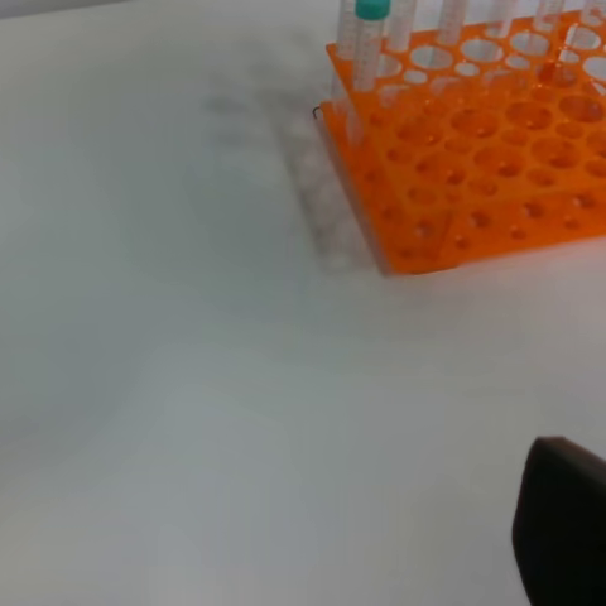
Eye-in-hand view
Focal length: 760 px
Input: how much left or right till im lined up with the rack at (480, 164)
(in mm) No need to be exact.
Output: right 158 mm
Input: From this vantage point, how far off is the rack at (480, 164)? (in mm) No need to be exact.
Output: 454 mm
